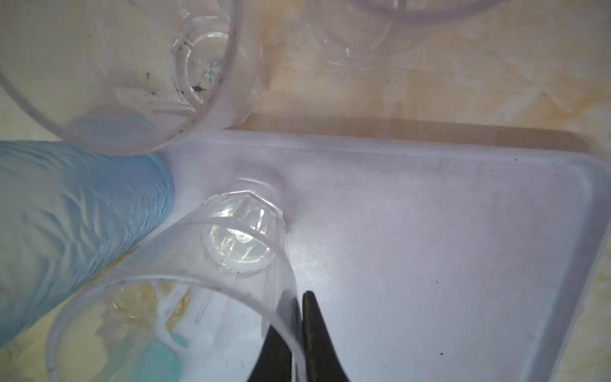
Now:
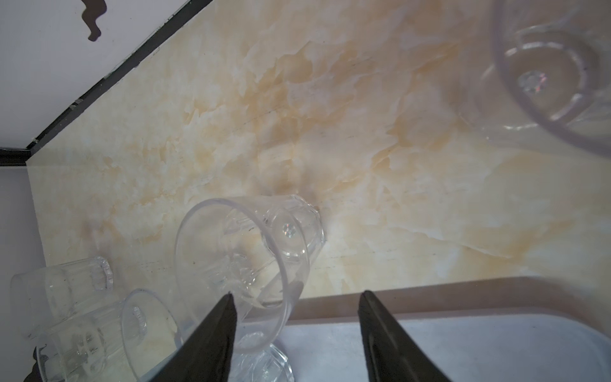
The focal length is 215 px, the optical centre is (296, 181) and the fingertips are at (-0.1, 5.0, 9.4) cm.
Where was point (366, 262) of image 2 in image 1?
[439, 85]
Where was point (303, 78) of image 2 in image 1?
out of view
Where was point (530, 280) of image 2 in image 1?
[572, 136]
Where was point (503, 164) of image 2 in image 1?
out of view
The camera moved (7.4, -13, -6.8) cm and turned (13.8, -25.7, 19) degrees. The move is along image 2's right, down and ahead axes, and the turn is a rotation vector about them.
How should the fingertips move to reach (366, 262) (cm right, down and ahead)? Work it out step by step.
Match in image 1: (439, 85)
Lens distortion: small
Corrected for the turn = (439, 85) rotated by (-13.8, 25.7, -19) degrees = (556, 39)
Disparity in y = 39 - 262 = -223 px
Pixels from centre = 39 - 181 = -142 px
Depth = (focal length · move down - pixels from centre · move ahead) / disparity = (215 · (-13) - (-142) · (-6.8)) / (-223) = (-2795 - 965.6) / (-223) = -3760.6 / (-223) = 16.9 cm
Right of the camera ≈ 5.5 cm
Down from the camera ≈ 6.0 cm
From the fingertips = (right, down, depth) - fingertips = (5.5, 6.0, 16.9) - (-0.1, 5.0, 9.4) = (5.6, 1.0, 7.5) cm
Between the fingers? no
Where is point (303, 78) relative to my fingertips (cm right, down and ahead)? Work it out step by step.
Match in image 1: out of view, so can't triangulate
Depth by eye ≈ 18.7 cm
Right of the camera ≈ 0.6 cm
Down from the camera ≈ -8.4 cm
From the fingertips = (right, down, depth) - fingertips = (0.6, -8.4, 18.7) - (-0.1, 5.0, 9.4) = (0.7, -13.4, 9.3) cm
Between the fingers? no
